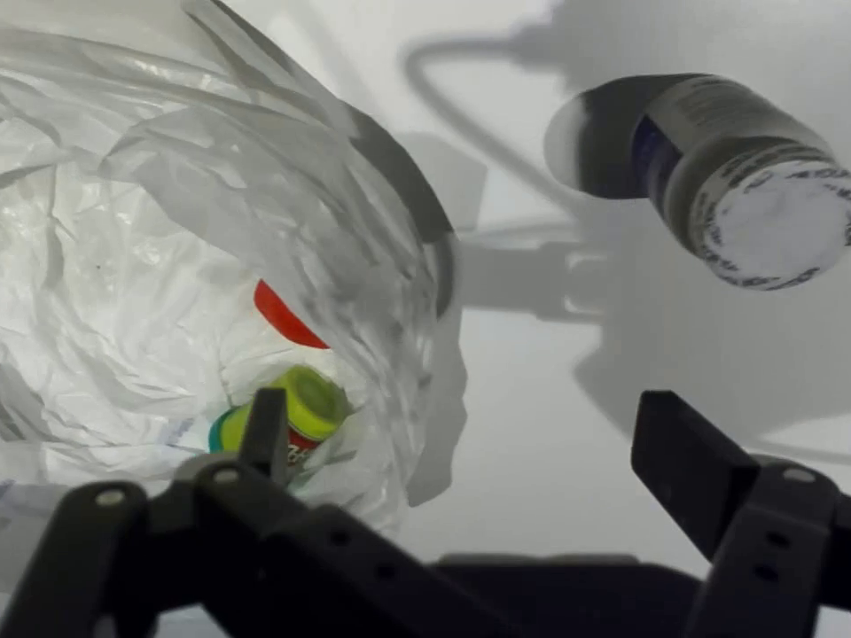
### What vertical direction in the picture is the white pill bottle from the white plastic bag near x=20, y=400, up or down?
up

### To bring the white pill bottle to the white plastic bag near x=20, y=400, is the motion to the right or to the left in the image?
left

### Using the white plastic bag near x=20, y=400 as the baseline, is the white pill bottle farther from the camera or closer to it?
closer

